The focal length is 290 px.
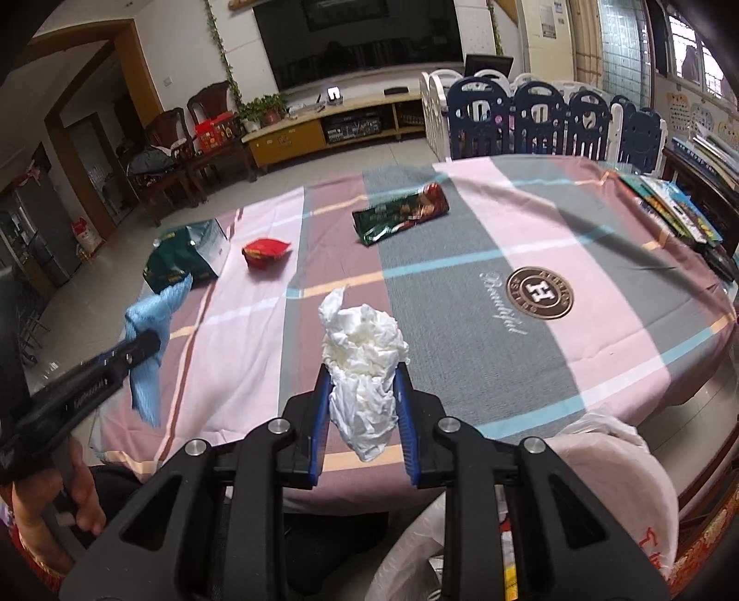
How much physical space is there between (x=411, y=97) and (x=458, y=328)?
2186 mm

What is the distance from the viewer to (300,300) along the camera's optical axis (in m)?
0.341

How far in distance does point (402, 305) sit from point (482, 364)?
0.109m

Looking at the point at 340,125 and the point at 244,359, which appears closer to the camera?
the point at 244,359

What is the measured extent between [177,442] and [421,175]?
1.843 ft

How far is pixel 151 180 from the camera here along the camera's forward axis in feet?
6.490

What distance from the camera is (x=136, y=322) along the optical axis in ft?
0.543

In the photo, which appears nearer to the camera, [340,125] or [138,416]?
[138,416]

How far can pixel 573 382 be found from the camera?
0.655 ft

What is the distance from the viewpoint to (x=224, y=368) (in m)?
0.292

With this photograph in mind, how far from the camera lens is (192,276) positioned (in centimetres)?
40.4

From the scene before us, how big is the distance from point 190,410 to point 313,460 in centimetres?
28.1

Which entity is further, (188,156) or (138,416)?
(188,156)

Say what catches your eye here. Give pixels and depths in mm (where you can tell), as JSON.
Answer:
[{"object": "white plastic bag", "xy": [614, 467]}, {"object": "crumpled white tissue", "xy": [365, 352], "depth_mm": 110}]

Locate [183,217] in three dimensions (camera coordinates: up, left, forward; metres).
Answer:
(0.736, 1.636, 2.090)

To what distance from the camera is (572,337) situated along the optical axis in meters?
0.229

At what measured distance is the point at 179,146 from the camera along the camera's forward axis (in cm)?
186.8

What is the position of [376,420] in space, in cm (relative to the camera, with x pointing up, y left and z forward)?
(-4.5, -0.4, 10.0)
